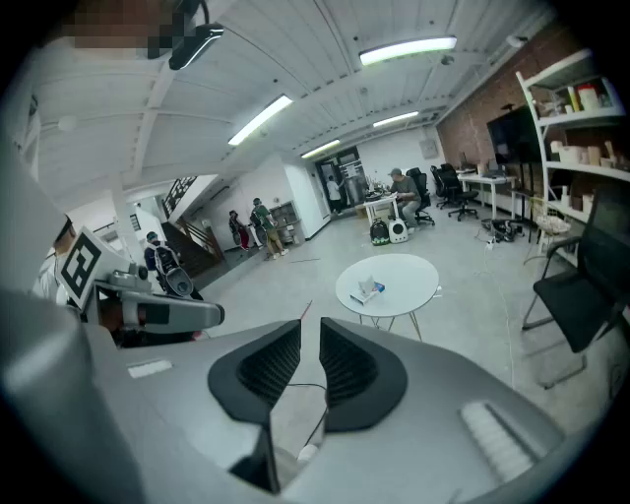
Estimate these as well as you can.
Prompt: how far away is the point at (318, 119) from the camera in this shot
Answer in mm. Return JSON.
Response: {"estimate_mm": 2923}

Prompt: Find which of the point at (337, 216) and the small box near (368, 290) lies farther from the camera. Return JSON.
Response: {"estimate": "point at (337, 216)"}

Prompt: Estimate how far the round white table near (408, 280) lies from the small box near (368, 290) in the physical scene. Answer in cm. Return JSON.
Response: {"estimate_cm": 21.1}

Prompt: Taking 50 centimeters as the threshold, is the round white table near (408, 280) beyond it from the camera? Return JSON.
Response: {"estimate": true}

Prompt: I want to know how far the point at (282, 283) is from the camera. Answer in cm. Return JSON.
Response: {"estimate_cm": 254.4}

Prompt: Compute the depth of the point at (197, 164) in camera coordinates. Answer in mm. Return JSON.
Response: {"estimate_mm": 2670}

